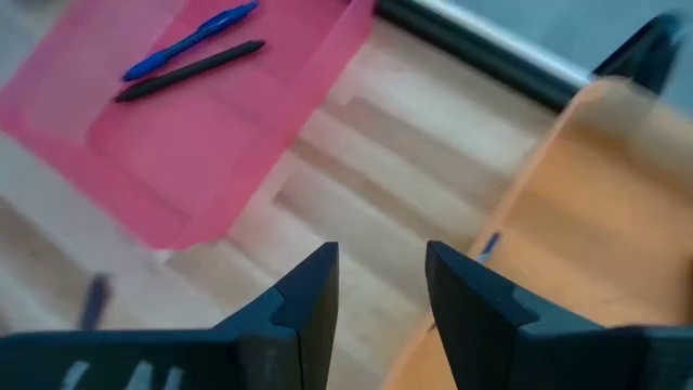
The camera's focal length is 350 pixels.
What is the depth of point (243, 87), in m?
0.31
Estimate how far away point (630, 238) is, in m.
0.26
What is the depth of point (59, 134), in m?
0.32
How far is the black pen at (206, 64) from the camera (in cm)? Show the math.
Real size ≈ 14.4 cm
Edge pixels: (114, 99), (265, 43)
Apparent size = √((265 - 114)² + (99 - 43)²) = 161 px
Distance = focal length × real size / apparent size = 350 × 14.4 / 161 = 31.3 cm
